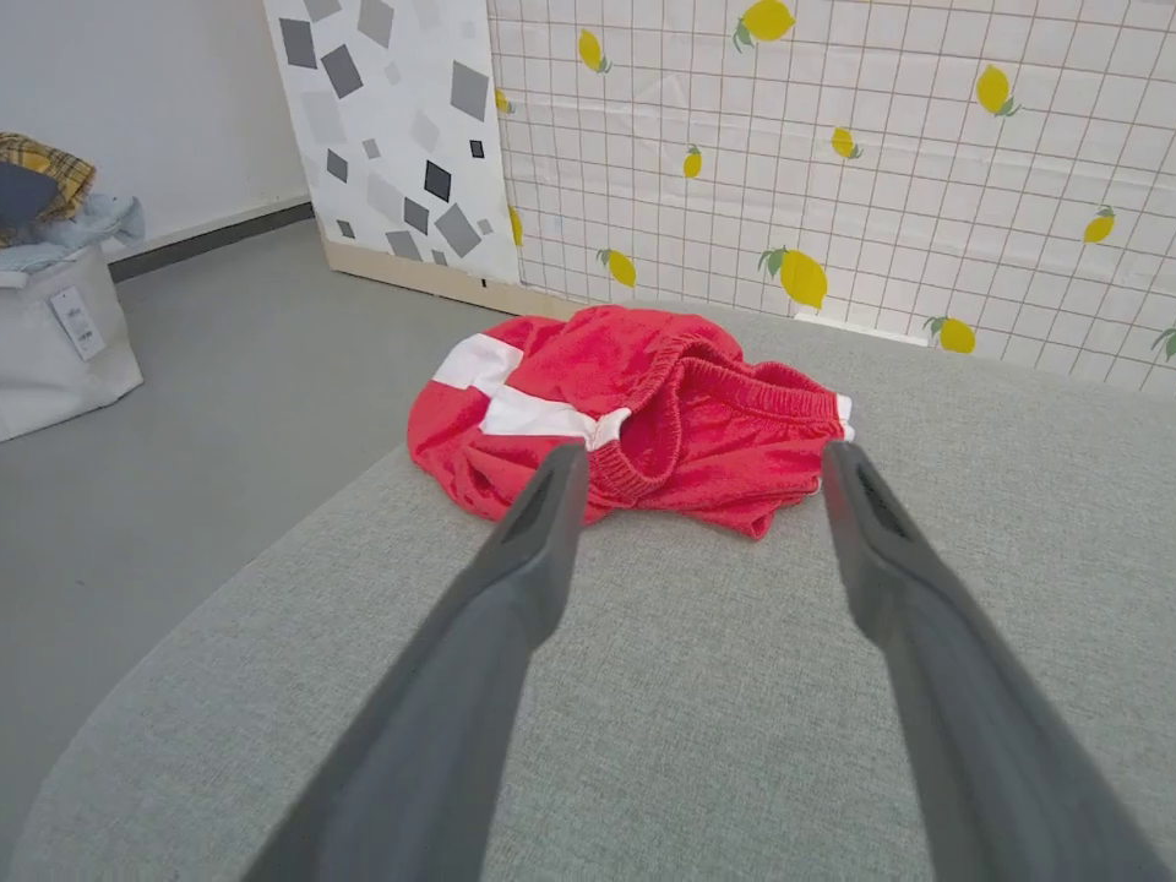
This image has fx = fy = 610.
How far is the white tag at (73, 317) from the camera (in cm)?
89.4
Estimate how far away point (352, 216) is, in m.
1.33
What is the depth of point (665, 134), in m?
0.97
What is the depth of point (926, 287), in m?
0.93
